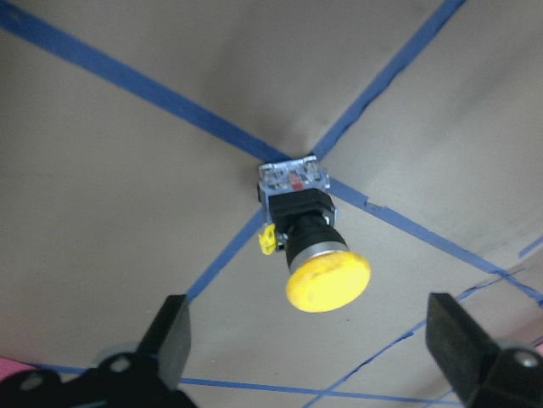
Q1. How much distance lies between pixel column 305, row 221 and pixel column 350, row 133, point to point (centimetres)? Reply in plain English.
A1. As the crow flies, pixel column 305, row 221 to pixel column 350, row 133 is 5.7 centimetres.

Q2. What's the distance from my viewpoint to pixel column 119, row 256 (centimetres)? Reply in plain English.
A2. The distance between the lens and pixel column 119, row 256 is 23.0 centimetres.

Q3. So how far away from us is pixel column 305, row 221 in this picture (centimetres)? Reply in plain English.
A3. In camera coordinates, pixel column 305, row 221 has a depth of 18.5 centimetres.

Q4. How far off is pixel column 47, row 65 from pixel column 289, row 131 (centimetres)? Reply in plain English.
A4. Pixel column 289, row 131 and pixel column 47, row 65 are 10.7 centimetres apart.

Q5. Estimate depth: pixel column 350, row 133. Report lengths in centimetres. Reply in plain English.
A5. The range from the camera to pixel column 350, row 133 is 20.8 centimetres.

